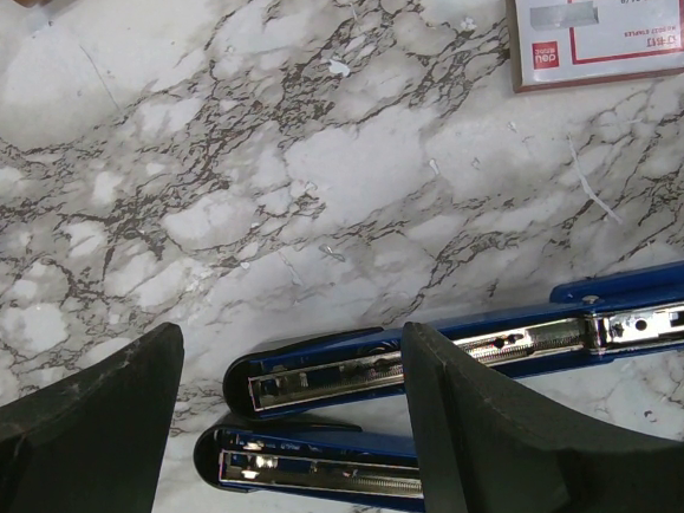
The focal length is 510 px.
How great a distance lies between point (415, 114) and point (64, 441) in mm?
181

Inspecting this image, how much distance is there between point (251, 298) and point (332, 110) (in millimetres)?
87

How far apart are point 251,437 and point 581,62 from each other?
0.195 m

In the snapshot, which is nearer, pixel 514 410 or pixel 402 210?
pixel 514 410

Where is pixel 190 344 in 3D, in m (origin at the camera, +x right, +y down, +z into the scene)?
(-0.067, 0.039, 0.220)

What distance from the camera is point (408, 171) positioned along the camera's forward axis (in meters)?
0.217

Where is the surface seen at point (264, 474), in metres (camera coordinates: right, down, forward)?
(-0.031, 0.085, 0.196)

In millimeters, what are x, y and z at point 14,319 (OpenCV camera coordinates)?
(-147, 28, 220)

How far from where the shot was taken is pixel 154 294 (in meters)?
0.219

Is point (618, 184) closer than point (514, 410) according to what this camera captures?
No

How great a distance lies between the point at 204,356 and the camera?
0.724 ft

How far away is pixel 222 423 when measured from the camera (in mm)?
199

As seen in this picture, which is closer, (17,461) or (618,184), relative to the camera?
(17,461)

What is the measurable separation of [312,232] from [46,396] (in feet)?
0.461

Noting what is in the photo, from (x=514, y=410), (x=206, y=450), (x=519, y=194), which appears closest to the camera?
(x=514, y=410)

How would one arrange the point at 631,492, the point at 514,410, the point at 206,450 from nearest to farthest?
the point at 631,492
the point at 514,410
the point at 206,450

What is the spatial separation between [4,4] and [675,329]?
30.1cm

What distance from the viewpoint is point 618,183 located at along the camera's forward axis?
0.217 metres

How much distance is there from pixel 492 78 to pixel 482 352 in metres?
0.112

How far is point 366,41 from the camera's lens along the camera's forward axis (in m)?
0.214

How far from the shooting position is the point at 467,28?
0.214 meters

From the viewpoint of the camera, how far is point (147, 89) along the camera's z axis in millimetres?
215

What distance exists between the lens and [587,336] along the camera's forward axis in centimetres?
19.5
